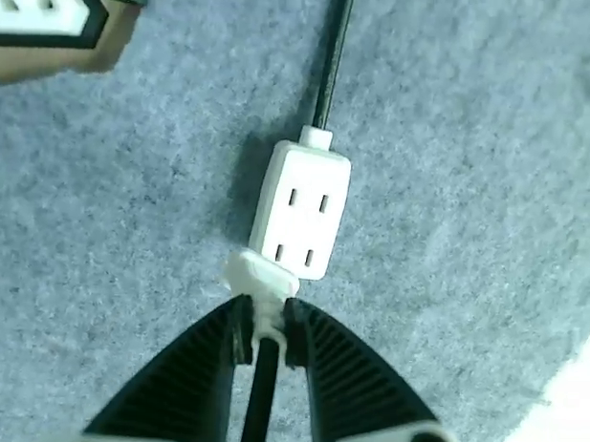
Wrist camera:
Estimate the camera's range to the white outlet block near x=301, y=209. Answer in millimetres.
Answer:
In this image, the depth of the white outlet block near x=301, y=209 is roughly 160 millimetres.
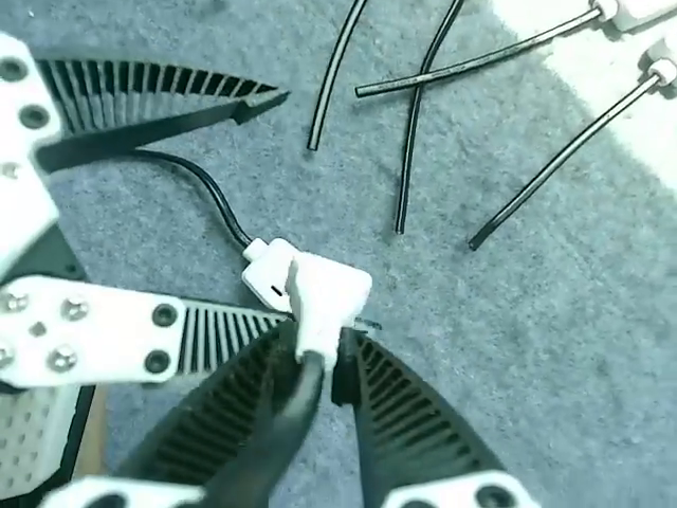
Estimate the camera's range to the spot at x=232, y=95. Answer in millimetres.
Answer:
In this image, the depth of the spot at x=232, y=95 is roughly 132 millimetres.
